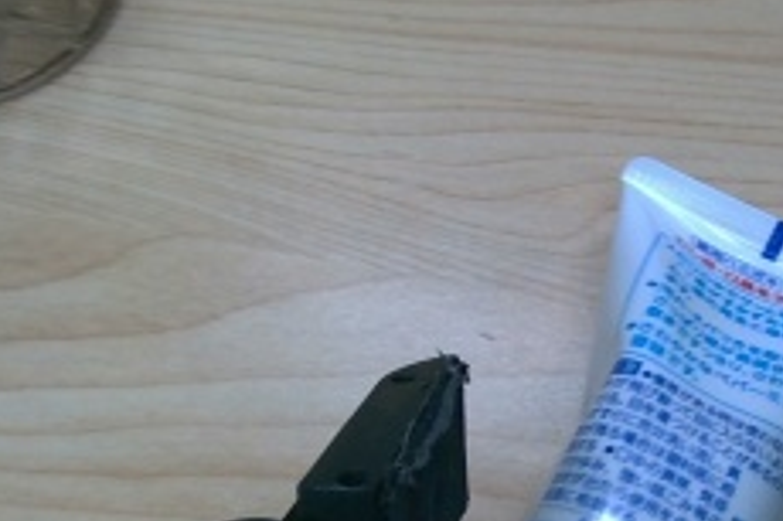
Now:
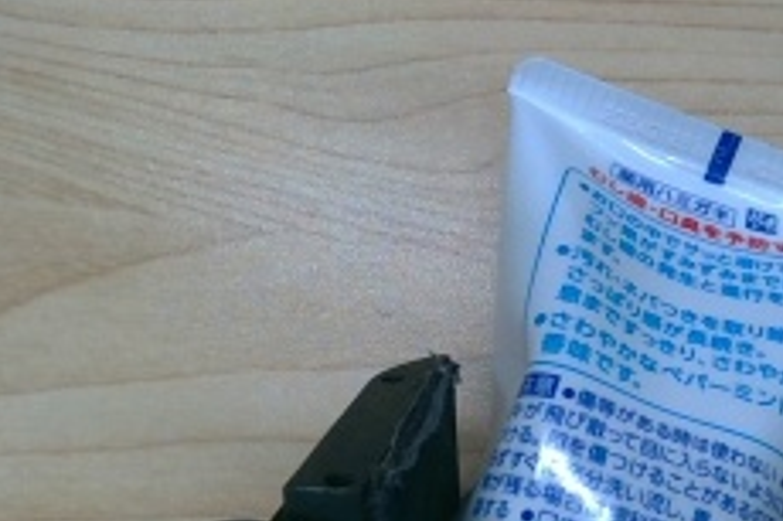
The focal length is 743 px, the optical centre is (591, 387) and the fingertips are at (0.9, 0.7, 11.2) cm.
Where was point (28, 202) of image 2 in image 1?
[234, 246]
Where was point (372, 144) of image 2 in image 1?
[489, 217]
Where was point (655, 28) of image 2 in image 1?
[704, 143]
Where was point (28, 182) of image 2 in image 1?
[233, 232]
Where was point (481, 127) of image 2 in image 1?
[573, 208]
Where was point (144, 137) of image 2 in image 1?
[319, 205]
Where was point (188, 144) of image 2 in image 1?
[351, 211]
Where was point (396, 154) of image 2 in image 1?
[507, 225]
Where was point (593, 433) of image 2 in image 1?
[661, 402]
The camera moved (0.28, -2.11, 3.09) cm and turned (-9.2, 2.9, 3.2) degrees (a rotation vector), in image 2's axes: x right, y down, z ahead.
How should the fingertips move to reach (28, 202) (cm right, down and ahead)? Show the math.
In image 1: (234, 246)
Lens distortion: small
With the camera's turn undone = (234, 246) rotated by (9.2, -2.9, -3.2) degrees = (158, 135)
Shift in x = 158 - 28 = 130 px
Pixels from centre = 158 - 591 = -433 px
Depth = (focal length * move right - pixels from centre * move ahead) / shift = (743 * 0.28 - (-433) * 3.09) / 130 = (208.04 - (-1337.97)) / 130 = 1546.01 / 130 = 11.9 cm
Right of the camera = (x - centre x) * depth / focal length = (28 - 591) * 11.9 / 743 = -9.0 cm
Down from the camera = (y - centre y) * depth / focal length = (202 - 387) * 11.9 / 743 = -3.0 cm
From the fingertips = (right, down, depth) - fingertips = (-9.0, -3.0, 11.9) - (0.9, 0.7, 11.2) = (-9.9, -3.7, 0.7) cm
Is that point where the fingertips would close? no
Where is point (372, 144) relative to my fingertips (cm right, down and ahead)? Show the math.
In image 1: (489, 217)
Lens distortion: small
With the camera's turn undone = (489, 217) rotated by (9.2, -2.9, -3.2) degrees = (431, 91)
Shift in x = 431 - 372 = 59 px
Pixels from centre = 431 - 591 = -160 px
Depth = (focal length * move right - pixels from centre * move ahead) / shift = (743 * 0.28 - (-160) * 3.09) / 59 = (208.04 - (-494.4)) / 59 = 702.44 / 59 = 11.9 cm
Right of the camera = (x - centre x) * depth / focal length = (372 - 591) * 11.9 / 743 = -3.5 cm
Down from the camera = (y - centre y) * depth / focal length = (144 - 387) * 11.9 / 743 = -3.9 cm
From the fingertips = (right, down, depth) - fingertips = (-3.5, -3.9, 11.9) - (0.9, 0.7, 11.2) = (-4.4, -4.6, 0.7) cm
Is that point where the fingertips would close? no
